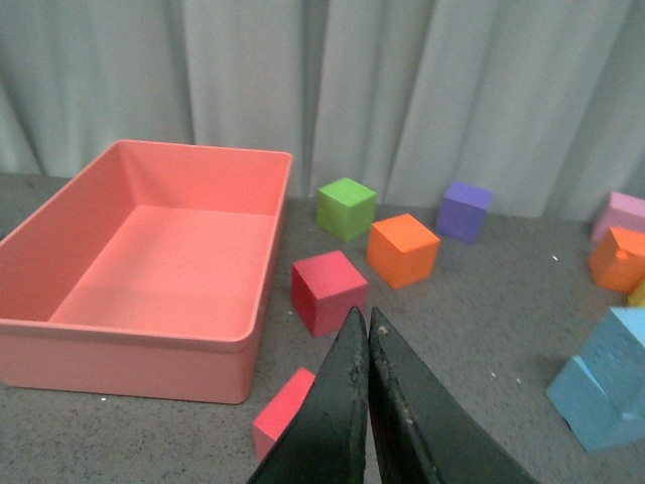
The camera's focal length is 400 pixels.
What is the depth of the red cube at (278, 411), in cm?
29.1
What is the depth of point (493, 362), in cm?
42.0
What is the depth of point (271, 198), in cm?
58.7
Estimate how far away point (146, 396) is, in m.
0.352
